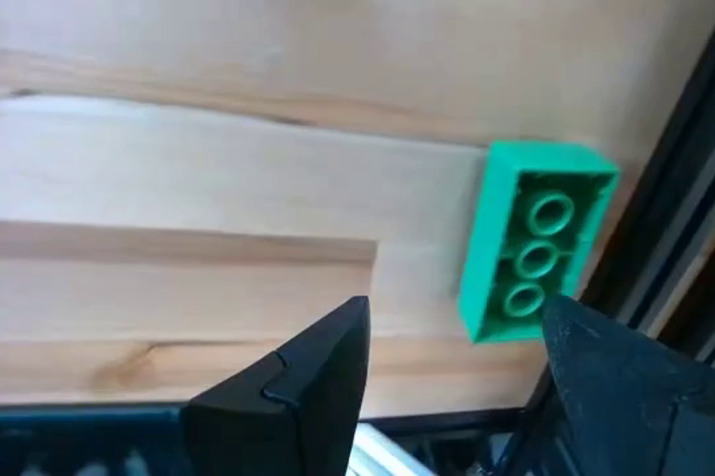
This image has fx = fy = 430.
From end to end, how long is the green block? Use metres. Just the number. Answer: 0.065
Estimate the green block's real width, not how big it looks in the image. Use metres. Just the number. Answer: 0.037
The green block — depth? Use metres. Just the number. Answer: 0.117
